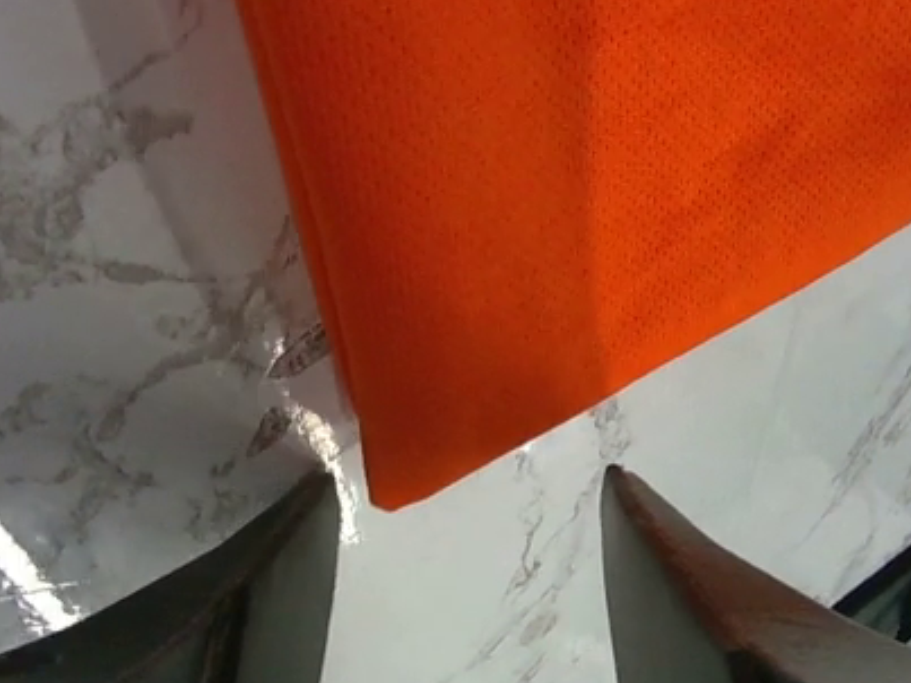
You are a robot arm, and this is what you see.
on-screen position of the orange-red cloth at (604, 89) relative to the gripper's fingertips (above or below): above
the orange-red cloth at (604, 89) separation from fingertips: 7 cm
